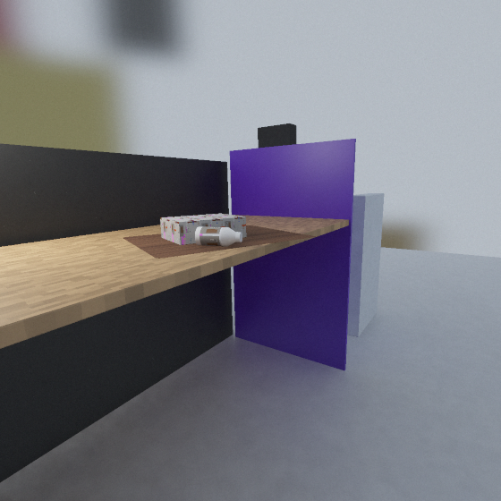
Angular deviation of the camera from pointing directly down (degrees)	79
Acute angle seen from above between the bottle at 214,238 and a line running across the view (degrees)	15
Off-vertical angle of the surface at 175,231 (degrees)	0
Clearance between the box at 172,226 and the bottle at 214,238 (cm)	2
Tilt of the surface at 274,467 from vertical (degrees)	90
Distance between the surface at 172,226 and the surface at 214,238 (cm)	18
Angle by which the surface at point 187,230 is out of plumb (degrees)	0
